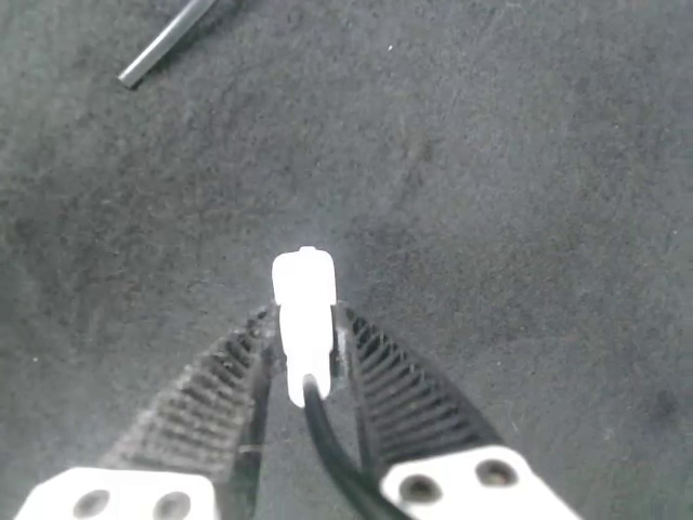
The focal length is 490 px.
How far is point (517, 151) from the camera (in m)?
0.152
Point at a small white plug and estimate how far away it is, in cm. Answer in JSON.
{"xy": [302, 287], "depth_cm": 12.5}
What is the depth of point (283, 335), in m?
0.121
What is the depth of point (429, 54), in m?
0.144
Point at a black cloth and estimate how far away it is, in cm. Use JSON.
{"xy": [519, 163], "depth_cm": 15.3}
